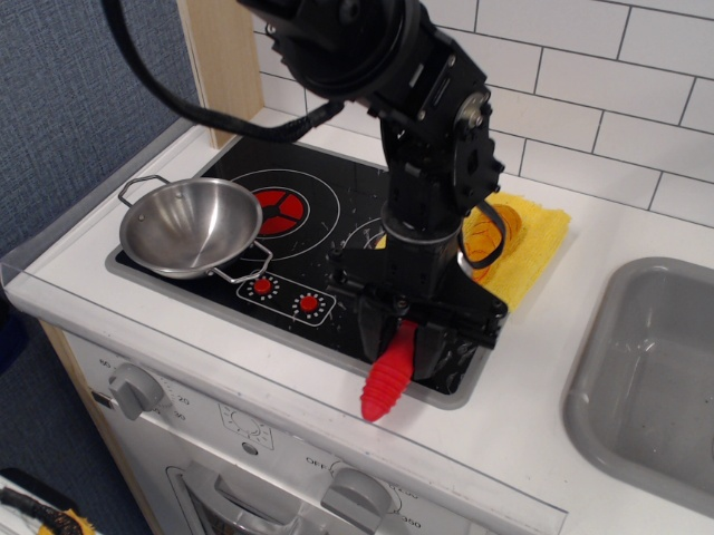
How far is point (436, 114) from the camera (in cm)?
26.1
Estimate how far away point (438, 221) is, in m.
0.318
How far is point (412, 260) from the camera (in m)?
0.341
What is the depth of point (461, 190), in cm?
30.1
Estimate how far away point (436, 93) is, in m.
0.254
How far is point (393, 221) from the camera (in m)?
0.330
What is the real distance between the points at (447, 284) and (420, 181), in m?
0.078
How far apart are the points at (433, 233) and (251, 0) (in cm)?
15.6
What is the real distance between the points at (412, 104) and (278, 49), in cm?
5.3
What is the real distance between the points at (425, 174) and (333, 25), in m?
0.115
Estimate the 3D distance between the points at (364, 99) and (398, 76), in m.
0.016
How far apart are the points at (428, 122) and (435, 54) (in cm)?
2.5
